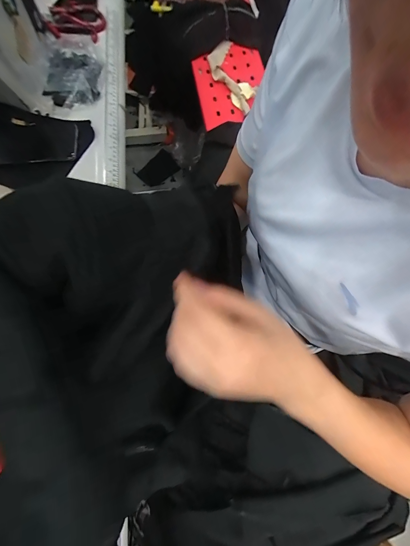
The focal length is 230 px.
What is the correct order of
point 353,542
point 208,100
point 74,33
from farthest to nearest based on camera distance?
1. point 208,100
2. point 74,33
3. point 353,542

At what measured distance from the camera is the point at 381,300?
172 mm

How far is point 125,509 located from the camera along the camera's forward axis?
22.8 centimetres

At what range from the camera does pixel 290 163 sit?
0.22m

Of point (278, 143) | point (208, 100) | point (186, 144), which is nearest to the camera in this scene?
point (278, 143)

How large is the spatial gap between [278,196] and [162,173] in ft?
3.99

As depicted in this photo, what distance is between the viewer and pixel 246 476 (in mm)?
370

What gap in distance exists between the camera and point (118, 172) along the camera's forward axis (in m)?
0.41

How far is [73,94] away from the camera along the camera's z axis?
41.6 cm

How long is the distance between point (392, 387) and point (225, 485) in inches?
11.28

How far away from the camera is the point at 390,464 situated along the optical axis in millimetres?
217

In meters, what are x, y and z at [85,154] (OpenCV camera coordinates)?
(-0.203, -0.202, 0.393)

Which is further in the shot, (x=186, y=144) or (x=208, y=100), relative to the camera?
(x=186, y=144)

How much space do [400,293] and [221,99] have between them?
88.7 centimetres

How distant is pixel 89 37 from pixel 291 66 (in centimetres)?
49.2

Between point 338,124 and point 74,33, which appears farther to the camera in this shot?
point 74,33

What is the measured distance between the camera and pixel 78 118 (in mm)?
419

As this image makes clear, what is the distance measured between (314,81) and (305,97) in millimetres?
11

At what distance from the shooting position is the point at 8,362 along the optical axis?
0.562 ft

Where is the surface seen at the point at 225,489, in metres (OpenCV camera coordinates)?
(0.032, 0.336, 0.357)

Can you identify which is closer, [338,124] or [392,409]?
[338,124]

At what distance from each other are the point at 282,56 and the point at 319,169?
0.320 ft

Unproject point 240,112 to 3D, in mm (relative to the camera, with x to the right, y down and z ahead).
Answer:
(121, -540, 774)
